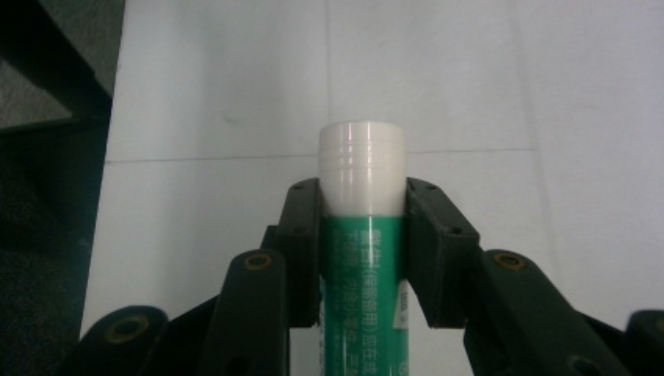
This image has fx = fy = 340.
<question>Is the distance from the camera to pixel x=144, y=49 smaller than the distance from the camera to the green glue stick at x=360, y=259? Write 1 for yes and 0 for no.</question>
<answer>0</answer>
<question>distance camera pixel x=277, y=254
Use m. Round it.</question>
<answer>0.07</answer>
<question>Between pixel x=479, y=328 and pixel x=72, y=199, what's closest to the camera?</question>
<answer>pixel x=479, y=328</answer>
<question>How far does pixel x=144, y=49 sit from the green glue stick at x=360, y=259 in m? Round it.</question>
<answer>0.17</answer>
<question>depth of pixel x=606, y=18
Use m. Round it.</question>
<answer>0.17</answer>
